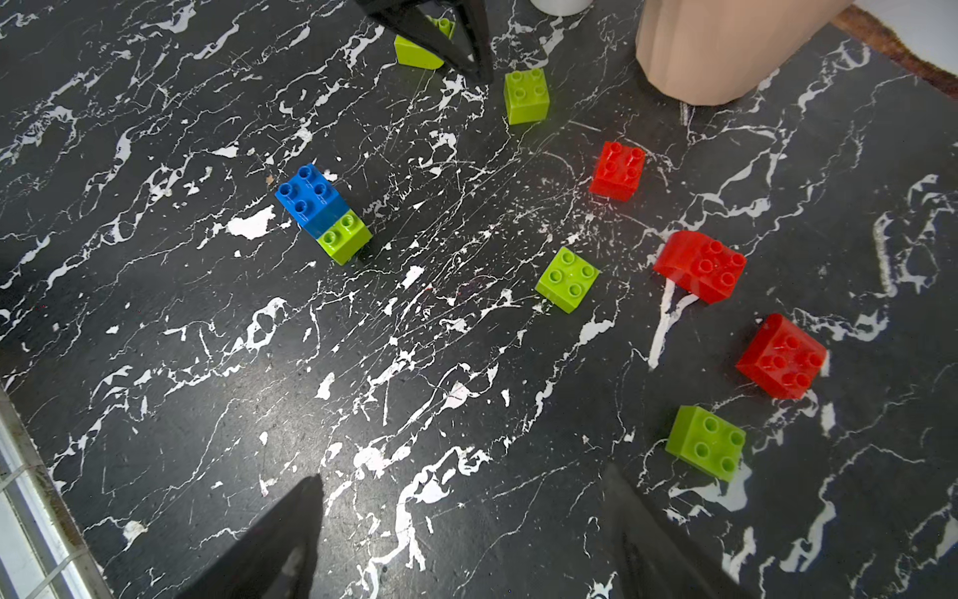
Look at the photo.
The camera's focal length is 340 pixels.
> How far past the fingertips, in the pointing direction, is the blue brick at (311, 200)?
About 0.159m along the axis.
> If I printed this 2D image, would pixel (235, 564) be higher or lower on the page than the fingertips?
Pixel (235, 564) is lower in the 2D image.
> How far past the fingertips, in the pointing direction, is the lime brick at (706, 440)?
About 0.091m along the axis.
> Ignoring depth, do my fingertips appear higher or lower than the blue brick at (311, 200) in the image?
In the image, the fingertips appear lower than the blue brick at (311, 200).
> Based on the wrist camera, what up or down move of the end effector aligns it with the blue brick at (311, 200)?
0.046m up.
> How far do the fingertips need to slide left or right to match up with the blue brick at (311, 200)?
That's 0.102m left.
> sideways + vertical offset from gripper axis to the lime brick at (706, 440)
You'd move 0.149m right and 0.077m down.
